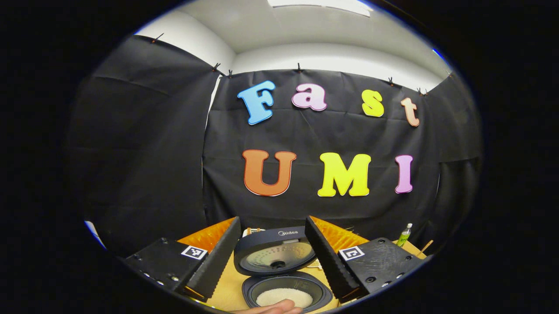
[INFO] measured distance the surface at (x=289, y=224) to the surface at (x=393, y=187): 745 mm
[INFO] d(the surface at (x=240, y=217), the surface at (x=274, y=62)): 1341 mm
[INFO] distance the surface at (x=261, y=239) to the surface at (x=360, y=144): 829 mm
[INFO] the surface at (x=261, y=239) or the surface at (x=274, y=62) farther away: the surface at (x=274, y=62)
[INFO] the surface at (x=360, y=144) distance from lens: 770 mm
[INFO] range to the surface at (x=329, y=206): 760 mm
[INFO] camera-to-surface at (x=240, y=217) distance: 753 mm
